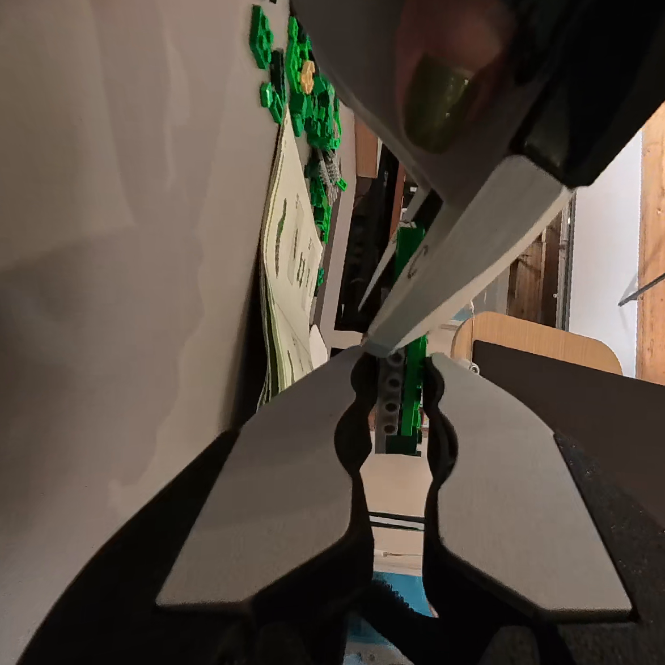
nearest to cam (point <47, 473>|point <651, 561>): point <651, 561>
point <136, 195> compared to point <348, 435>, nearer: point <348, 435>
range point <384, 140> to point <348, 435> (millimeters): 60
